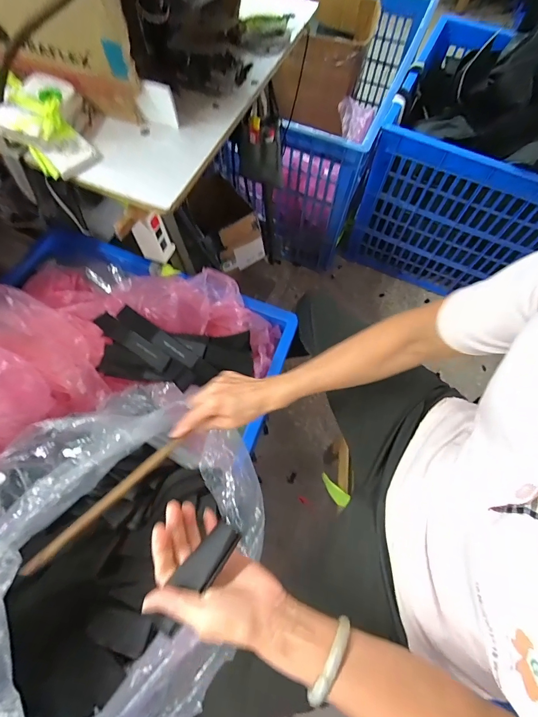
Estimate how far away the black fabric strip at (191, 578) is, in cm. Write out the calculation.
Edge pixels: (231, 526), (156, 628)
Actual size ≈ 12.2 cm
Apparent size = √((231 - 156)² + (628 - 526)²) = 127 px
Focal length ≈ 340 px
Depth = focal length · actual size / apparent size = 340 · 12.2 / 127 = 32.7 cm
